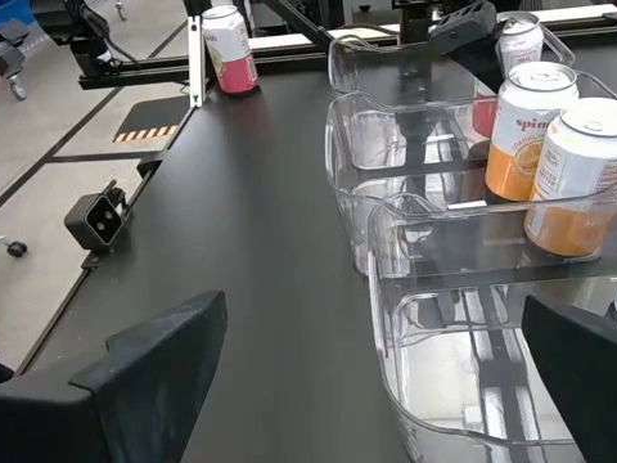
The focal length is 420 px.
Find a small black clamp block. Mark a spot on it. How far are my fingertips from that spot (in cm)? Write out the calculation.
Where the fingertips would meet: pixel (377, 304), depth ≈ 10.9 cm
Small black clamp block: pixel (94, 220), depth ≈ 43.6 cm
Ahead = object depth - fingertip depth = 43.6 - 10.9 = 32.7 cm
Right of the fingertips ≈ -26.5 cm
Down from the fingertips ≈ -3.2 cm
Distance = √(ahead² + right² + down²) = √(32.7² + (-26.5)² + (-3.2)²) = 42.2 cm
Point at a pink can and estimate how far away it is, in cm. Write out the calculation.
Pixel: (223, 19)
Edges: (210, 54), (249, 45)
Span in the image = √((249 - 210)² + (54 - 45)²) = 40 px
Actual span ≈ 6.5 cm
Distance = focal length · actual span / span in the image = 420 · 6.5 / 40 = 68.2 cm
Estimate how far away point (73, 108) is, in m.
2.84
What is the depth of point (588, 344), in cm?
8.3
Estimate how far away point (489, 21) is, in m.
0.36
